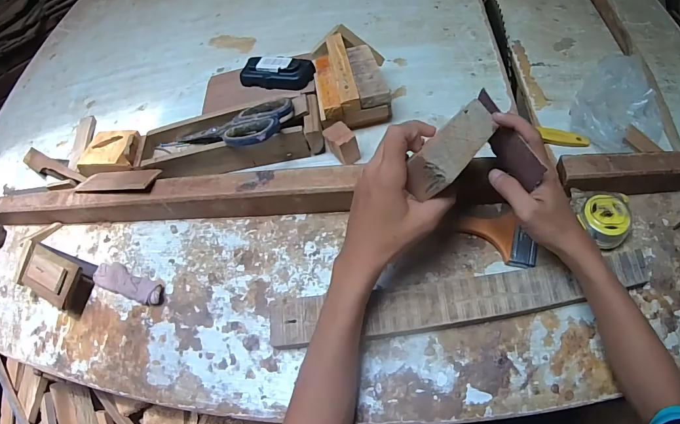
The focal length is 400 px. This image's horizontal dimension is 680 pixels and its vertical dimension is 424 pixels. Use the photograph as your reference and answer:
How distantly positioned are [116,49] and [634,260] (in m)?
1.06

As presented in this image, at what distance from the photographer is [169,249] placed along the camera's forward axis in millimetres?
494

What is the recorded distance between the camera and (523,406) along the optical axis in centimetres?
32.6

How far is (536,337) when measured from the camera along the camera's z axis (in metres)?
0.36

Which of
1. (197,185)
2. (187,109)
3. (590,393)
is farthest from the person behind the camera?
(187,109)

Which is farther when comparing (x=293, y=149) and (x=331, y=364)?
(x=293, y=149)

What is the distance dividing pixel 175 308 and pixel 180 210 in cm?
12.1

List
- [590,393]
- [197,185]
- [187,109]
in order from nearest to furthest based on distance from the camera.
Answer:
[590,393]
[197,185]
[187,109]

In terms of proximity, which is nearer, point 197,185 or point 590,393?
point 590,393

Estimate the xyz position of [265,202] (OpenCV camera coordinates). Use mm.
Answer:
(-85, -10, 454)

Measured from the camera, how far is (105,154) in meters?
0.55

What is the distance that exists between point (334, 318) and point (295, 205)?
6.21 inches

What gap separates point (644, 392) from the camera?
26.1 centimetres

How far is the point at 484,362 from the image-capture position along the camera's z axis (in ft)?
1.17

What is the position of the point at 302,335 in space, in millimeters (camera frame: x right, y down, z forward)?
(-39, 122, 387)

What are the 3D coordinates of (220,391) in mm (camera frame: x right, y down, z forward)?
(-133, 191, 390)

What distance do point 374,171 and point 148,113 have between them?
20.02 inches

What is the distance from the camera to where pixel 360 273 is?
1.098ft

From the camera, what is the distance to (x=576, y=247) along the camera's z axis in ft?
1.01

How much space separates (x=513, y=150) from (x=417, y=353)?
0.22 metres

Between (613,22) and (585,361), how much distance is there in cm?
63.9

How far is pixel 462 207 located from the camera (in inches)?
16.55
